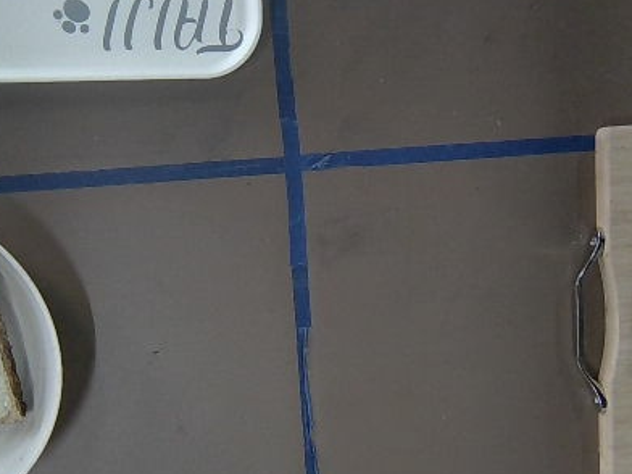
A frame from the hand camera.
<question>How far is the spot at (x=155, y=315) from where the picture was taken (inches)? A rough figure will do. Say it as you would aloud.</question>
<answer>eighteen inches</answer>
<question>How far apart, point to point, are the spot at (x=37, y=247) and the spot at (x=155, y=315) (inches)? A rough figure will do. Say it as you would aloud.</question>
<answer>three inches</answer>
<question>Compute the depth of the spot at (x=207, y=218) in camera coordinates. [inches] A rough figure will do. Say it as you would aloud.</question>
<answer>eighteen inches</answer>
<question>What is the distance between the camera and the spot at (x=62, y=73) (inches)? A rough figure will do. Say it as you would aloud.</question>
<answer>seventeen inches</answer>
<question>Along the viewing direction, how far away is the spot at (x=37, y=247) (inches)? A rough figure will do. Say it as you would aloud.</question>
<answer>eighteen inches</answer>
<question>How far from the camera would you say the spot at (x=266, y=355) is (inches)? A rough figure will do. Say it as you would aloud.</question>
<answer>eighteen inches</answer>
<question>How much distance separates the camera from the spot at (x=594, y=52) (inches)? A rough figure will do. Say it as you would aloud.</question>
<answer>eighteen inches</answer>
